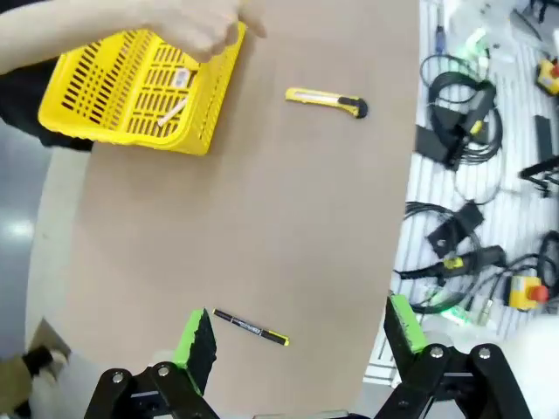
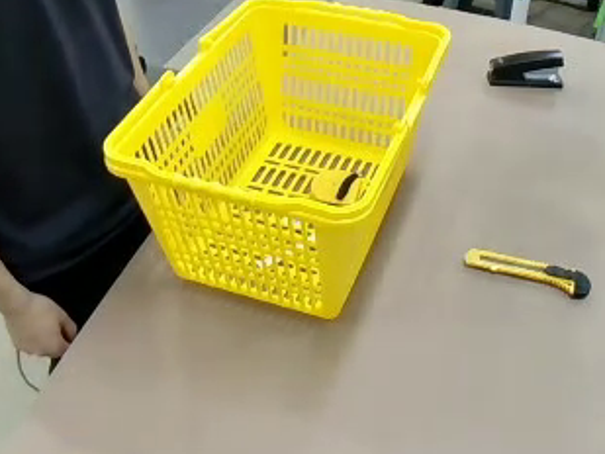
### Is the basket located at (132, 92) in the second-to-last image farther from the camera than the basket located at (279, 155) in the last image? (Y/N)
N

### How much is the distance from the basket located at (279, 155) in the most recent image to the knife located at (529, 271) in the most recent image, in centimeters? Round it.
35 cm

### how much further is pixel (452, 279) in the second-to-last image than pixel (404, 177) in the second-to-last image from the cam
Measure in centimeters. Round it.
9 cm

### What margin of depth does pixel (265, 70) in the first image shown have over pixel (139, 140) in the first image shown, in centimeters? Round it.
21 cm

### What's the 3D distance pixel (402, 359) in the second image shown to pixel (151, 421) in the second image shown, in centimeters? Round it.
25 cm

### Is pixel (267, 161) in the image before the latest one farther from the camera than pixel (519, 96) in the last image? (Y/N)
N

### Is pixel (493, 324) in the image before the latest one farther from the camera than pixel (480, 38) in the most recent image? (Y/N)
N

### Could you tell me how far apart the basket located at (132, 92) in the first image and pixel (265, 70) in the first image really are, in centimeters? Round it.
26 cm

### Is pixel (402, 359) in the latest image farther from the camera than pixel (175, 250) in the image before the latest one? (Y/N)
Y

